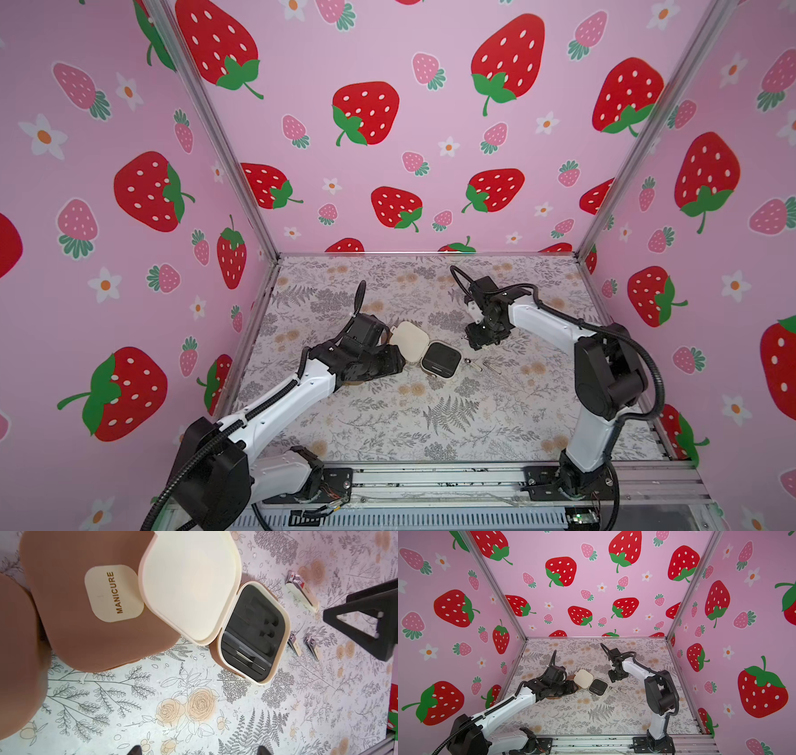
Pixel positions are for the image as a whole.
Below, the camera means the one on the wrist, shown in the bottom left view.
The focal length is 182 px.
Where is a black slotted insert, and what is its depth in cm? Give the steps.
Position in the image: (255, 621)
Edges: (238, 670), (269, 600)
Span in pixels = √((269 − 238)² + (670 − 600)²) = 77 px
Physical span ≈ 9.5 cm
Distance from the camera = focal length × physical span / span in pixels = 182 × 9.5 / 77 = 22.5 cm
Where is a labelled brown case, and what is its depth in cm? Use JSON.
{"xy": [65, 565], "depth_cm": 12.7}
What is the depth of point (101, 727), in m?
0.170
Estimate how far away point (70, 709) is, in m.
0.158
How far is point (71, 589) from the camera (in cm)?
13.0
